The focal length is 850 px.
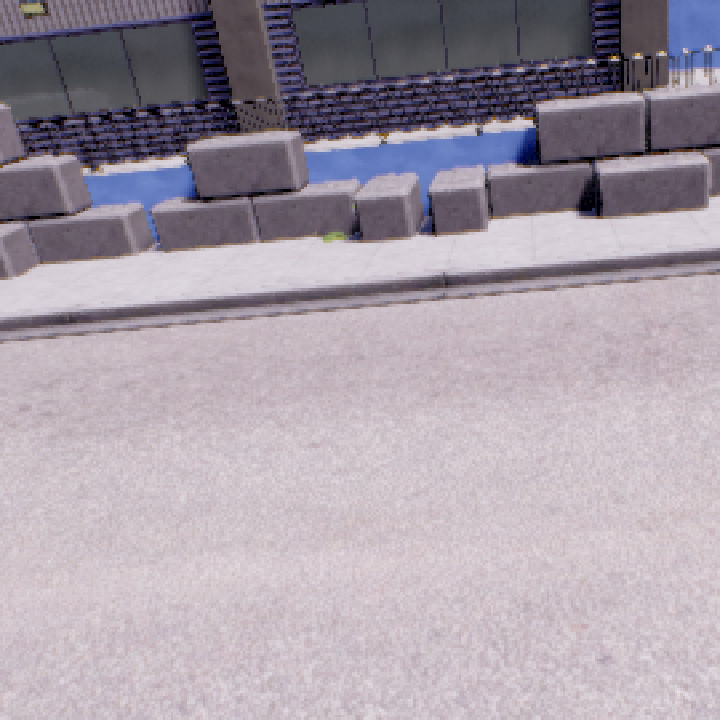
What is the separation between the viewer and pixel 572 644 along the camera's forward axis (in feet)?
17.0

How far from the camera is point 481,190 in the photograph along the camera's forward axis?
15.8 metres

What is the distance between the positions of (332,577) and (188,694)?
144 centimetres

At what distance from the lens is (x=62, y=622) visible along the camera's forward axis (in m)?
6.64

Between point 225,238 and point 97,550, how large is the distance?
11.1 meters

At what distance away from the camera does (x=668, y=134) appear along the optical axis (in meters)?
15.8

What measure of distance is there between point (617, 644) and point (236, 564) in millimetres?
3237

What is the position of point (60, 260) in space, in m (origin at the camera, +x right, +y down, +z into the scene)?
(-5.70, -1.73, 18.75)

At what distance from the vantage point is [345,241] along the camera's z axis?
16918 millimetres

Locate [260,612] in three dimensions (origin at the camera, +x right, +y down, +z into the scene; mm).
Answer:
(-720, 1880, 6264)

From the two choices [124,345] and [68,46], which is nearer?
[124,345]

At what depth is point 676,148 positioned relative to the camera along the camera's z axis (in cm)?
1585

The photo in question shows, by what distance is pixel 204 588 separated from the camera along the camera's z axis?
265 inches

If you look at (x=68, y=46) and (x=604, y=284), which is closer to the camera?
(x=604, y=284)

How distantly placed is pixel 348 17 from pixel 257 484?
523 inches

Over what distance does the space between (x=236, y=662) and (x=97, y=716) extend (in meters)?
0.90

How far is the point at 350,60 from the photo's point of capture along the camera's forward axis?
19.2m

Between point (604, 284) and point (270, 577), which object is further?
point (604, 284)

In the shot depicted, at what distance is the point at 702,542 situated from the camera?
19.6 feet

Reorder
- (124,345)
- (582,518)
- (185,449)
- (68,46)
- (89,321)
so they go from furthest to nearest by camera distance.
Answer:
(68,46) > (89,321) > (124,345) > (185,449) > (582,518)

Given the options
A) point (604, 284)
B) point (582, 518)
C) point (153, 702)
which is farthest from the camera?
point (604, 284)

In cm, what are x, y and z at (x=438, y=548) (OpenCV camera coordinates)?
(63, 151, 663)

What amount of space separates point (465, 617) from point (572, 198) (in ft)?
40.2
